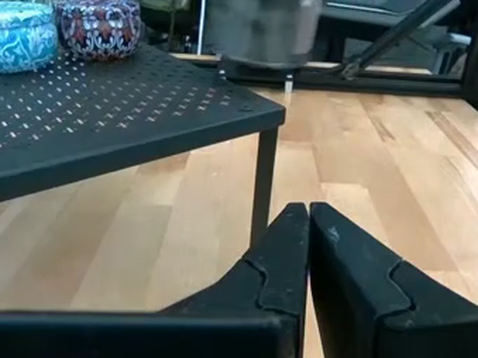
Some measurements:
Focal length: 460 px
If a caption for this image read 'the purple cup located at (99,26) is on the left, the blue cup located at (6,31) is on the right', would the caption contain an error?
yes
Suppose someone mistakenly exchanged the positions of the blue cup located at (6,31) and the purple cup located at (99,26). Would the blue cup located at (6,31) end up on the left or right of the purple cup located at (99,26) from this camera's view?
right
